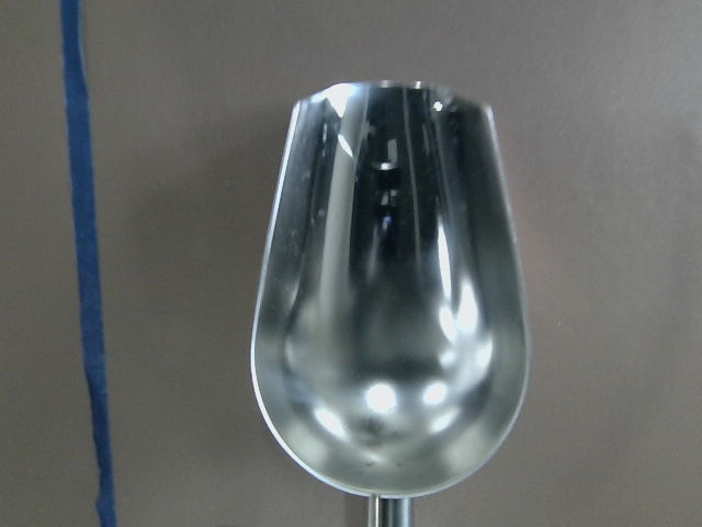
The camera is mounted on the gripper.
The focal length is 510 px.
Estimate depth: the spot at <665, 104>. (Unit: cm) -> 20.4 cm
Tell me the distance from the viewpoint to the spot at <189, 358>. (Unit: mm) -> 225 mm
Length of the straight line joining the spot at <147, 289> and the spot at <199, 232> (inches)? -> 1.3 in
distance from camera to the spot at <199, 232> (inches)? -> 8.5 in
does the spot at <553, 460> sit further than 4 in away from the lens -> yes
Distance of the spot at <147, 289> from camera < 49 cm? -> yes
